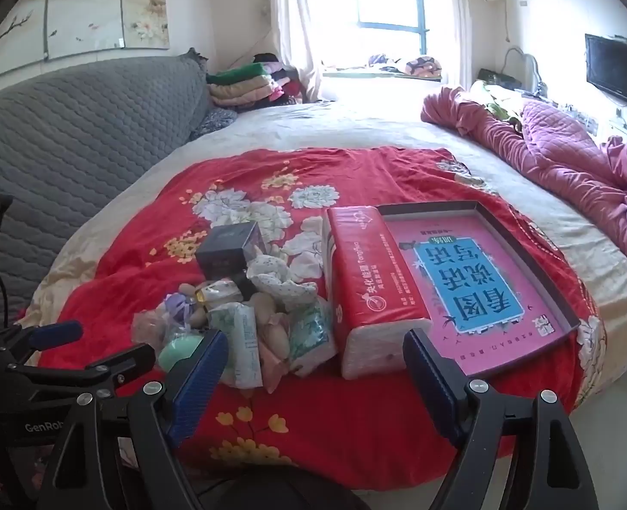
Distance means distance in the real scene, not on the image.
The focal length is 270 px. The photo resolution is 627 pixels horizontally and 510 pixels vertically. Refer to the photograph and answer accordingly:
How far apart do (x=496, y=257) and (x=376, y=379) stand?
282mm

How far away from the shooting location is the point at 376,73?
243.9cm

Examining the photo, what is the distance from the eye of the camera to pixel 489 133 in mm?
764

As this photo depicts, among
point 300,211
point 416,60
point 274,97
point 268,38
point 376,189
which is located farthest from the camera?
point 416,60

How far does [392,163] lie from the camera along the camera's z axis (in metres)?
0.63

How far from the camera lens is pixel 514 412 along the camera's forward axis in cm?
5.6

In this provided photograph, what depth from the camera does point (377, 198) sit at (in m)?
0.52

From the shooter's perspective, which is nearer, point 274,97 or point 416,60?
point 274,97

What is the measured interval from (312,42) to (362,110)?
4.842ft

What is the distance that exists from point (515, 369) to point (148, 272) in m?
0.54

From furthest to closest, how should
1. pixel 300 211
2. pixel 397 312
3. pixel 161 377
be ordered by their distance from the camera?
pixel 300 211, pixel 161 377, pixel 397 312

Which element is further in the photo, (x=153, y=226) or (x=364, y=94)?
(x=364, y=94)

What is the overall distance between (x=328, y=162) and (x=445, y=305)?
1.702 feet

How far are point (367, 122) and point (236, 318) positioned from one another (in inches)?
45.79

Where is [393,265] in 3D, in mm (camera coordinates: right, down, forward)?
(76, 10, 244)

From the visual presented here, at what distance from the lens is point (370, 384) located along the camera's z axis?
0.23 m

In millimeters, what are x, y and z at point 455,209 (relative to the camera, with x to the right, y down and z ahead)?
(262, -86, 438)

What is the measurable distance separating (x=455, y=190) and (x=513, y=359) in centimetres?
39.2

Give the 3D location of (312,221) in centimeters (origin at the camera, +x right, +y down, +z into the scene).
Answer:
(-0.1, -5.8, 45.6)

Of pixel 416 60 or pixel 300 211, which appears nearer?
pixel 300 211

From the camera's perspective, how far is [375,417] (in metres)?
0.21

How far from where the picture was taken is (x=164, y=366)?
228 mm

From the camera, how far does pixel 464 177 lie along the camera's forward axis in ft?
1.88
